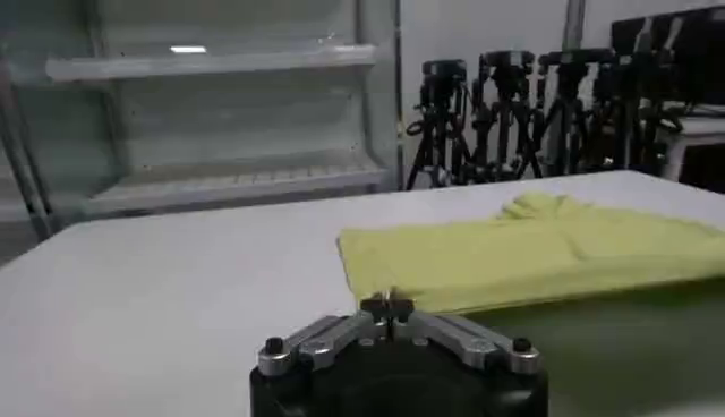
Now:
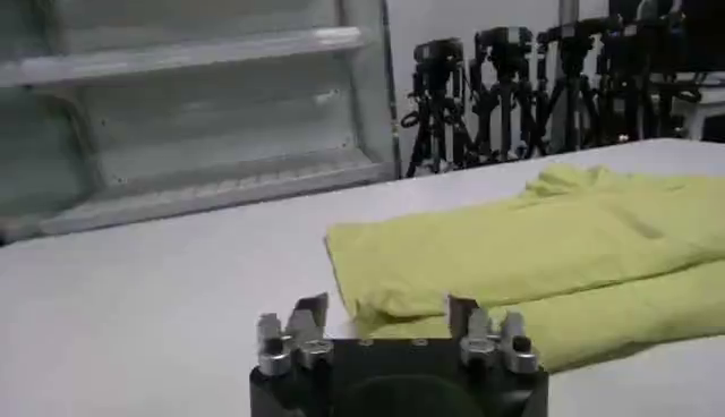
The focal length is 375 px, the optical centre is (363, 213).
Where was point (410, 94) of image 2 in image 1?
[416, 106]
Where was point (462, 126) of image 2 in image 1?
[462, 140]
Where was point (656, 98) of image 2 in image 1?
[644, 124]
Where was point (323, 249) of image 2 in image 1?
[335, 250]
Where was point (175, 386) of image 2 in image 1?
[237, 337]
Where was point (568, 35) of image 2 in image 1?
[565, 62]
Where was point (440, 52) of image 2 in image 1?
[445, 72]
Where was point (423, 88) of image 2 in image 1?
[428, 101]
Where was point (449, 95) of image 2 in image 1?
[451, 110]
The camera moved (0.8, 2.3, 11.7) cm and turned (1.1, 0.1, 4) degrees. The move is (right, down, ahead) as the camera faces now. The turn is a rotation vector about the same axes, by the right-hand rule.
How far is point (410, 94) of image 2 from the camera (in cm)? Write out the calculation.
In image 1: (416, 106)
Lens distortion: small
With the camera's turn undone = (416, 106) rotated by (-1.1, -0.1, -4) degrees = (408, 110)
Shift in y = 110 - 94 = 16 px
Pixels from centre = 110 - 213 = -103 px
Depth = (focal length · move down - pixels from centre · move ahead) / shift = (375 · 2.3 - (-103) · 11.7) / 16 = (862.5 - (-1205.1)) / 16 = 2067.6 / 16 = 129.2 cm
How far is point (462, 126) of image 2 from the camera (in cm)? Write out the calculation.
In image 1: (462, 140)
Lens distortion: small
With the camera's turn undone = (462, 140) rotated by (-1.1, -0.1, -4) degrees = (456, 141)
Shift in y = 141 - 126 = 15 px
Pixels from centre = 141 - 213 = -72 px
Depth = (focal length · move down - pixels from centre · move ahead) / shift = (375 · 2.3 - (-72) · 11.7) / 15 = (862.5 - (-842.4)) / 15 = 1704.9 / 15 = 113.7 cm
